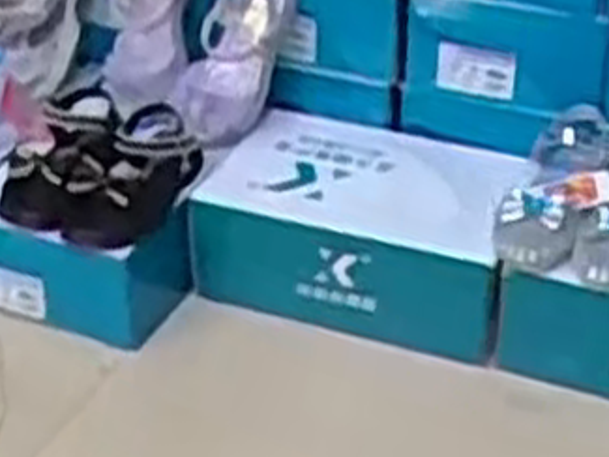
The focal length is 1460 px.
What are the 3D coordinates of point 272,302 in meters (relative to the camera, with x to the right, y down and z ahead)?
(-0.032, 0.075, 1.472)

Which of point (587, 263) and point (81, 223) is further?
point (81, 223)

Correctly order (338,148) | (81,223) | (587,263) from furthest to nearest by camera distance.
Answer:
(338,148) → (81,223) → (587,263)

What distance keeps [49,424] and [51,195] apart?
226 millimetres

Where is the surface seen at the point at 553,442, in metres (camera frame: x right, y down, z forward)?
(0.233, 0.200, 1.353)

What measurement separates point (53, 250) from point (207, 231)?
15.3cm

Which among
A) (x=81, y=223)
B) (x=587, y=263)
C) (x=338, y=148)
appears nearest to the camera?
(x=587, y=263)

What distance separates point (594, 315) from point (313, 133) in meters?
0.42

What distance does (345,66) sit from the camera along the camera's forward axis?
1.60m

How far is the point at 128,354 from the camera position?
1452mm

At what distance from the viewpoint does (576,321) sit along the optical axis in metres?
1.34

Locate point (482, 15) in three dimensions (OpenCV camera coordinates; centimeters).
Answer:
(18.3, -21.8, 148.9)

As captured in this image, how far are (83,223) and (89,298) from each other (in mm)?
95

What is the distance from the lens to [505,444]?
136.6cm

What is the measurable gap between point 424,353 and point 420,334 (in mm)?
19

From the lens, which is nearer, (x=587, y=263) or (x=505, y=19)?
(x=587, y=263)

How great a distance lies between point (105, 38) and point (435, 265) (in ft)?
1.67

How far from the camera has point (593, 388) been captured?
4.517 ft

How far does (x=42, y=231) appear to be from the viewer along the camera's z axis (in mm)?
1445

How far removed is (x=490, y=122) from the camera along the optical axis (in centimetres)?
151.7

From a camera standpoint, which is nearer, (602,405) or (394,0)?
(602,405)

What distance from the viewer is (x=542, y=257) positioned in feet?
4.30

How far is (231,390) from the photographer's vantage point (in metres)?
1.42
